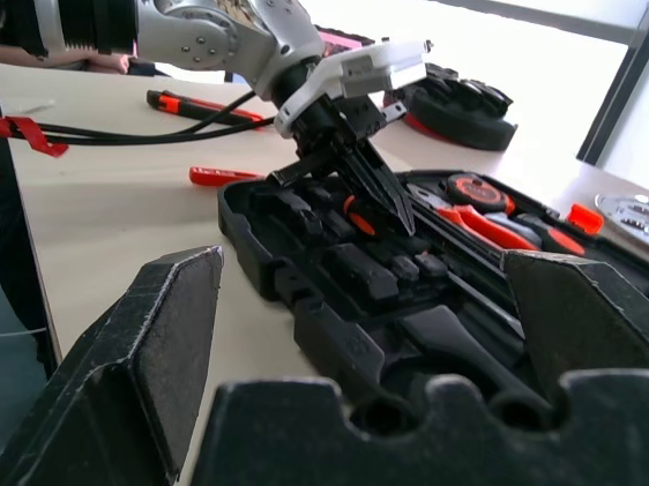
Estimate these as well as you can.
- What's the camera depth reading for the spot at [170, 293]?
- 7.1 cm from the camera.
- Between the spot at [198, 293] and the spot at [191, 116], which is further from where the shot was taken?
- The spot at [191, 116] is more distant.
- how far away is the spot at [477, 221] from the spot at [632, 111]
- About 60.9 cm, straight-line.
